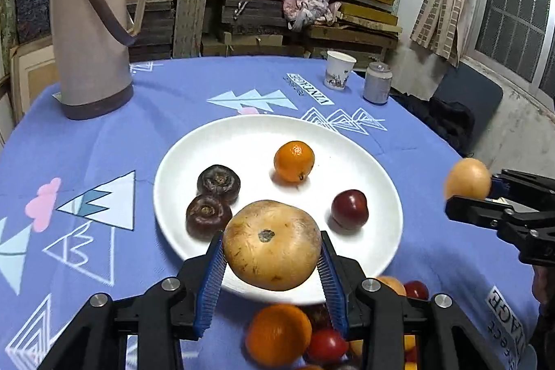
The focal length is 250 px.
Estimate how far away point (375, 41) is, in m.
1.42
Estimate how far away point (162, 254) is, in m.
0.20
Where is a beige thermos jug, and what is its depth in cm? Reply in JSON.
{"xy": [93, 37], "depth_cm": 28.0}
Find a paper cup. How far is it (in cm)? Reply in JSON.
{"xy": [339, 66], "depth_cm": 53.6}
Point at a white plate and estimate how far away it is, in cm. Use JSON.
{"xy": [244, 143], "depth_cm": 32.8}
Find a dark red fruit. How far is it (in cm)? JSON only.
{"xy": [348, 206], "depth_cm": 23.1}
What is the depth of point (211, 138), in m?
0.30
